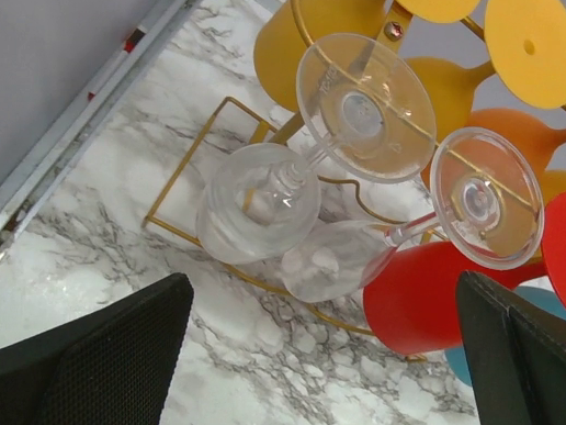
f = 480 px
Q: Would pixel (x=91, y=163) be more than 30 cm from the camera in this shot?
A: Yes.
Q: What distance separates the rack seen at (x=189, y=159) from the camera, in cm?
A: 52.3 cm.
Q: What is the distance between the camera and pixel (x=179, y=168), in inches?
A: 20.3 in.
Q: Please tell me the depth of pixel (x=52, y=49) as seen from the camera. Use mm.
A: 408 mm.
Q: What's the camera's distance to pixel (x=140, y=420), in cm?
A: 11.4 cm.
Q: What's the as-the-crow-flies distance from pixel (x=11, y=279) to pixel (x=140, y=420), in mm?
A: 381 mm.
